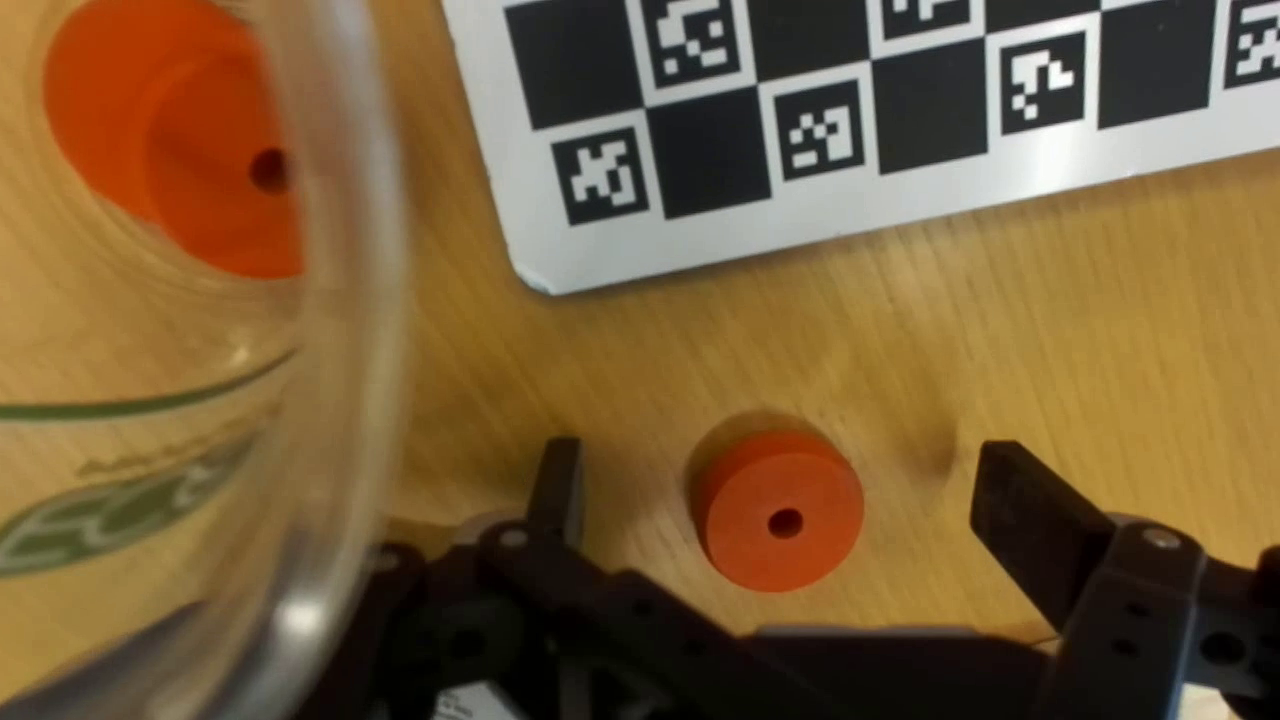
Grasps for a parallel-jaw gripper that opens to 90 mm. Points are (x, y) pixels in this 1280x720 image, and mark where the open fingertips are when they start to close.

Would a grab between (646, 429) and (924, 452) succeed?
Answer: No

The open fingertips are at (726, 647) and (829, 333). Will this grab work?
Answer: Yes

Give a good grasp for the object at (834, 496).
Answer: [[656, 563], [892, 442]]

